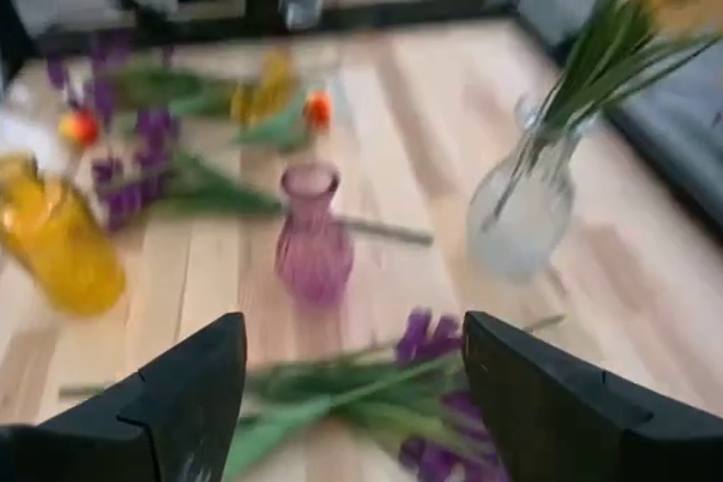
1. What's the spacing between the jaw tips and the green leaf seen at (258,437)?
A) 7.9 inches
B) 13.4 inches
C) 22.8 inches
A) 7.9 inches
2. the depth at the purple vase?
A) 7.3 inches
B) 13.0 inches
B) 13.0 inches
3. Is the purple vase left or right of the gripper, and by how much? In inches, please.
Left: 0.3 inches.
